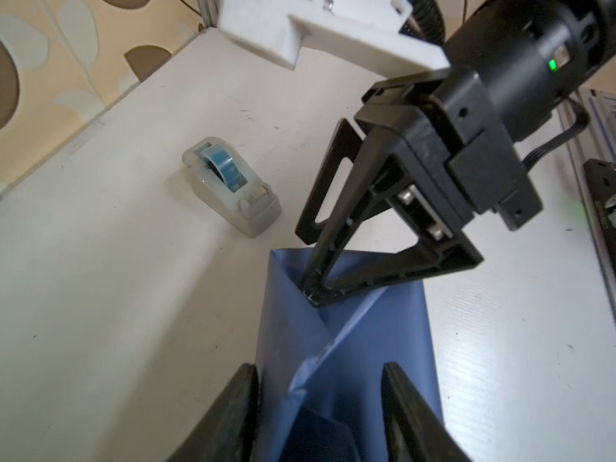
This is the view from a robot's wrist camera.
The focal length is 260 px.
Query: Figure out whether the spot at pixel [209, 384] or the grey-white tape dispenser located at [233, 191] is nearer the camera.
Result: spot at pixel [209, 384]
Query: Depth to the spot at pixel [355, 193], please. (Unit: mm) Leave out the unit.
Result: 104
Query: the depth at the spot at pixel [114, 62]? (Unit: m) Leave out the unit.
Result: 0.450
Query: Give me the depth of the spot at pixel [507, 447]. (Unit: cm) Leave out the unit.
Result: 19.8
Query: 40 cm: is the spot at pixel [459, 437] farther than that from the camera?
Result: no
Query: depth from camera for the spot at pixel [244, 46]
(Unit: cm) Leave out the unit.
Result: 10.8
